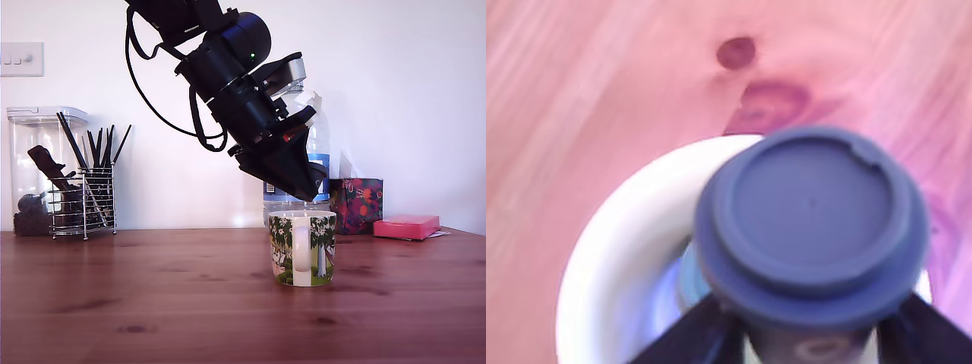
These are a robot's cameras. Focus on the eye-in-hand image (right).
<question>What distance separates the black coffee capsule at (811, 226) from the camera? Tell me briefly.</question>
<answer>Somewhere near 10.3 centimetres.</answer>
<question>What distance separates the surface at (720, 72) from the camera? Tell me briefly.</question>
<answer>Somewhere near 25.3 centimetres.</answer>
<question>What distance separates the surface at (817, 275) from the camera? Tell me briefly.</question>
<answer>Somewhere near 9.5 centimetres.</answer>
